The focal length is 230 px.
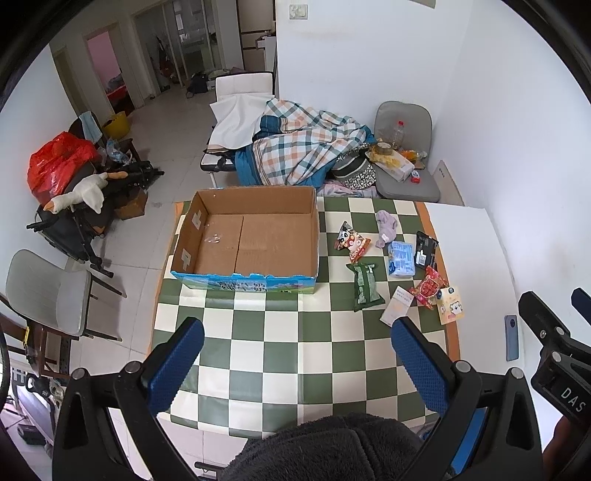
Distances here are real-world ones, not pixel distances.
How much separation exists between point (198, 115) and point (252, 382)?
306.1 cm

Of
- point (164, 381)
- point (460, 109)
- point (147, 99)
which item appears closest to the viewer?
point (164, 381)

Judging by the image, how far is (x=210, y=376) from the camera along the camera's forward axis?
452 mm

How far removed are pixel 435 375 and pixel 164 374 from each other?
0.107m

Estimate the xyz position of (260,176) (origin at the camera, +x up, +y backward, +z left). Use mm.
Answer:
(416, -1193, 201)

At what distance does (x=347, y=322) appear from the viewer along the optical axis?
518 millimetres

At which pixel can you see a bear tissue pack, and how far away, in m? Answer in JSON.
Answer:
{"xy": [450, 305], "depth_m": 0.484}

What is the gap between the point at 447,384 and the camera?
60mm

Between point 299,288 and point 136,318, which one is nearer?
point 299,288

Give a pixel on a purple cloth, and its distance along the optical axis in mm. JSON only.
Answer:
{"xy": [386, 225], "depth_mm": 601}

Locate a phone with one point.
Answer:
(511,336)

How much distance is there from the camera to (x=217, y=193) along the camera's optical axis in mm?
586

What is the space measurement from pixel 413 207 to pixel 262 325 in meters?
0.601

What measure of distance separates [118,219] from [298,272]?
6.409ft

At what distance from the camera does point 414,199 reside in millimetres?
1119

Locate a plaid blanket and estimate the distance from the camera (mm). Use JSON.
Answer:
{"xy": [303, 148], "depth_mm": 1073}

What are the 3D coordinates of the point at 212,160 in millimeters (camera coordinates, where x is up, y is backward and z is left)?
(553, -1228, 514)

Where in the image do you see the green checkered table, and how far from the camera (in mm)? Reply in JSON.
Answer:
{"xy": [280, 340], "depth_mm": 499}

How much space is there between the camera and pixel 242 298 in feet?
1.794

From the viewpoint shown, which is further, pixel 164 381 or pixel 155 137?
pixel 155 137

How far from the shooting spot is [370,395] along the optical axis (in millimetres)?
432

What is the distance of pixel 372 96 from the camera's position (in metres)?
1.020

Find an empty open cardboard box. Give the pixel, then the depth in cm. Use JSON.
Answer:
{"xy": [255, 236], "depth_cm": 62.1}
